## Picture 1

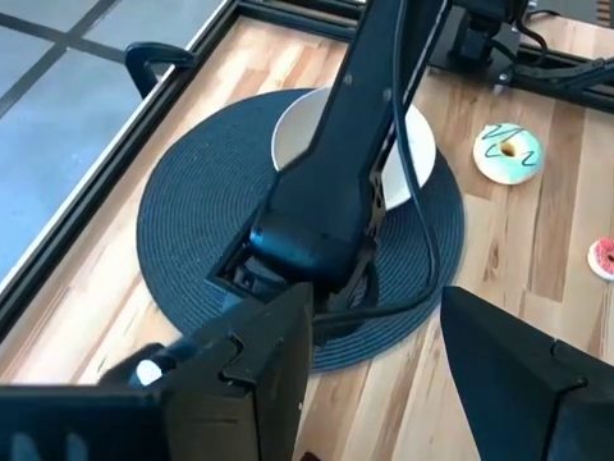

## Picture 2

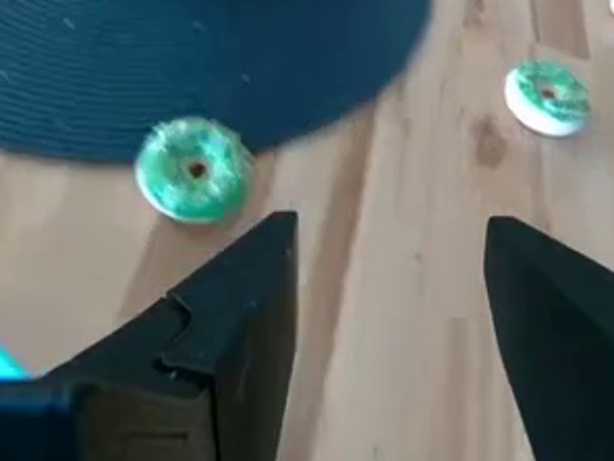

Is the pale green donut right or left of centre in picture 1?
right
